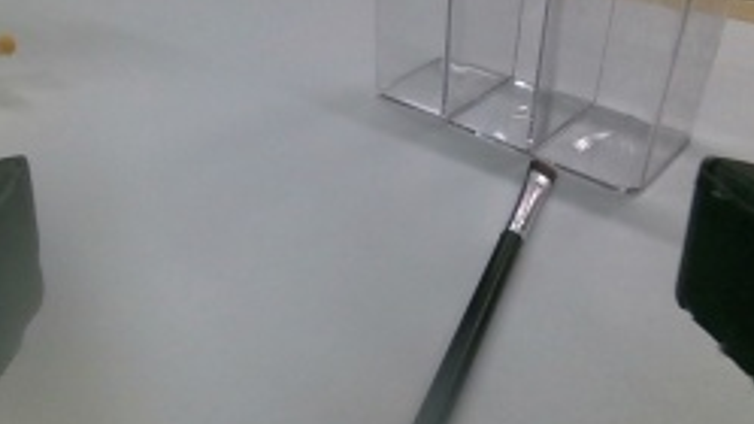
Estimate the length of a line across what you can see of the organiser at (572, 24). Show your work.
True size ≈ 13.1 cm
Opposite edges: (375, 7), (719, 38)
Size in pixels = √((719 − 375)² + (38 − 7)²) = 345 px
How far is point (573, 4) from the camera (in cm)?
22.3
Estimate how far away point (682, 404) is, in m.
0.17
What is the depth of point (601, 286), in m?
0.20
